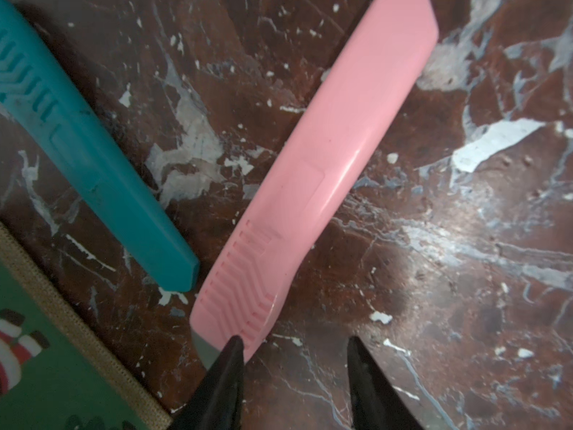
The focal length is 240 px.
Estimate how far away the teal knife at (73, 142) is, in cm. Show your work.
Actual span ≈ 2.7 cm
Endpoints: (52, 161), (99, 120)
Span in the image = √((99 - 52)² + (161 - 120)²) = 62 px
Depth = focal length × actual span / span in the image = 240 × 2.7 / 62 = 10.5 cm
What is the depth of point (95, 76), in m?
0.106
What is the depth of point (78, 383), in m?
0.135
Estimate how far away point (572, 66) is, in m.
0.074
